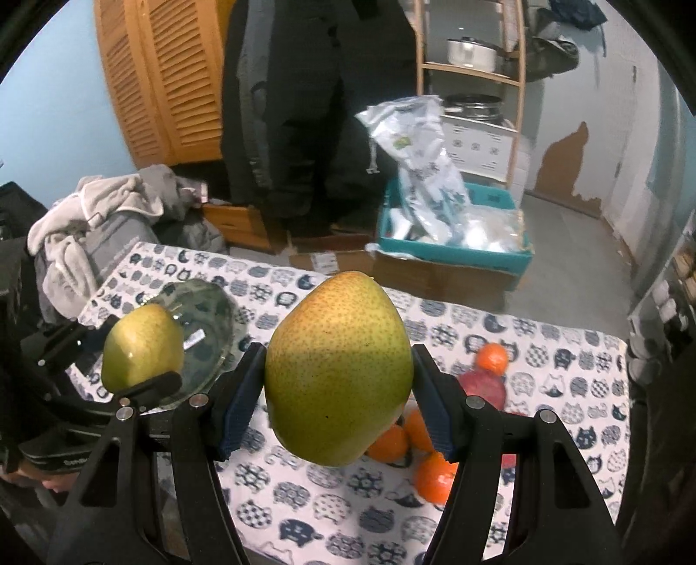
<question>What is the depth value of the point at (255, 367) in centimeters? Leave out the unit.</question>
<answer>9.7</answer>
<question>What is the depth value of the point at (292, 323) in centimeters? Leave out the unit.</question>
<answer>10.0</answer>
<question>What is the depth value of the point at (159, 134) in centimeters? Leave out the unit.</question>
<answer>76.6</answer>
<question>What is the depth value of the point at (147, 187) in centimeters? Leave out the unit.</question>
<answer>65.2</answer>
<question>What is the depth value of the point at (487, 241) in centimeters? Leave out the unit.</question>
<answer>51.8</answer>
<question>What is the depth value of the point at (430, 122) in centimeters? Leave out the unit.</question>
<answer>52.9</answer>
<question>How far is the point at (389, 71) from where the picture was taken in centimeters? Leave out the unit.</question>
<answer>49.6</answer>
